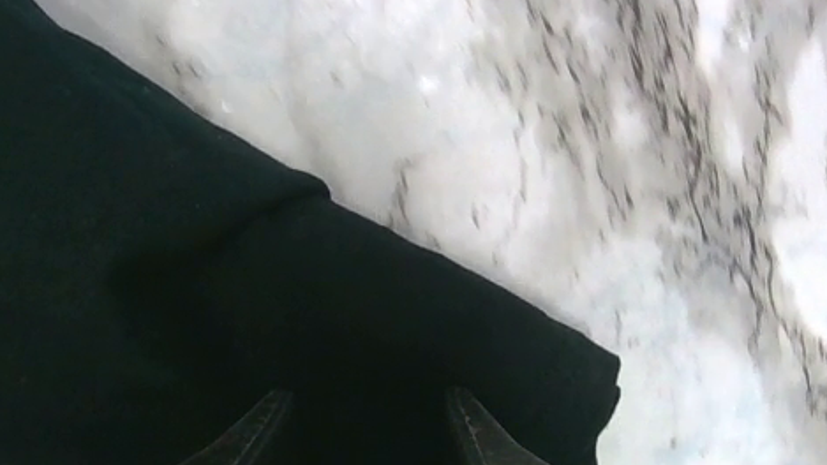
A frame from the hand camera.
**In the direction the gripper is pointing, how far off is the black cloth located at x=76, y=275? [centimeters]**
The black cloth is 1.2 centimeters ahead.

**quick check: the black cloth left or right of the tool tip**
Confirmed: left.

